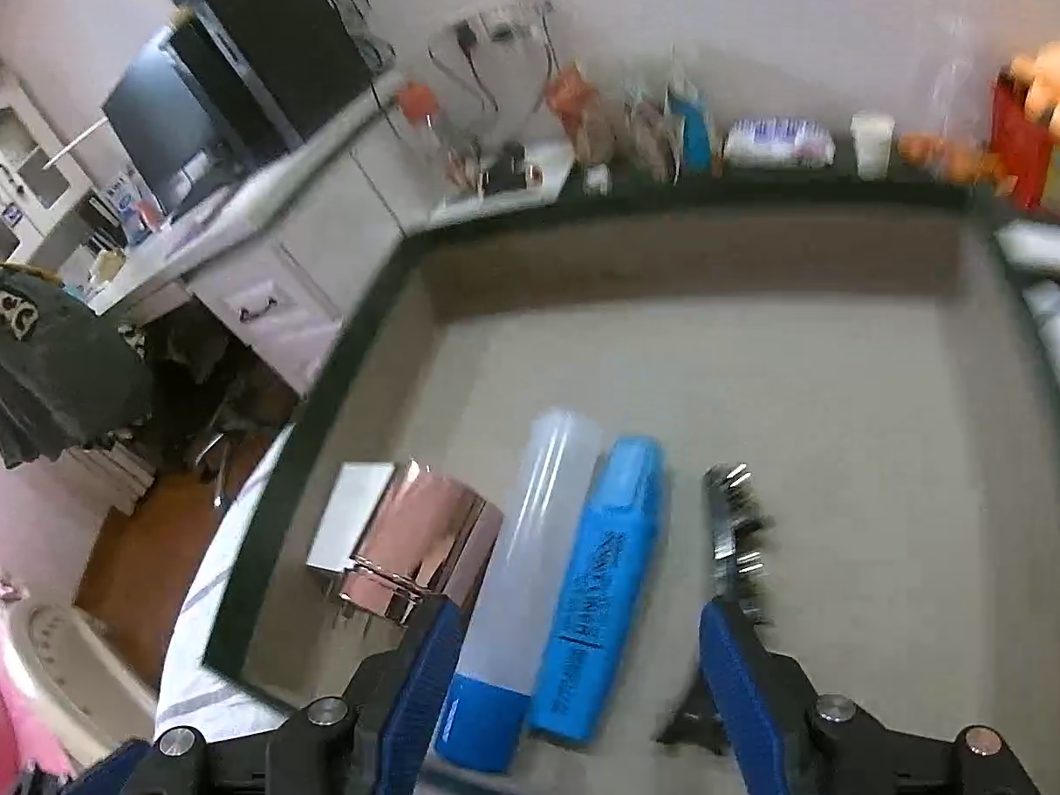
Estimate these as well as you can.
Side to side, the width of the blue tube at (618, 531) is about 2.4 cm.
By my estimate, the blue tube at (618, 531) is 17.2 cm from the camera.
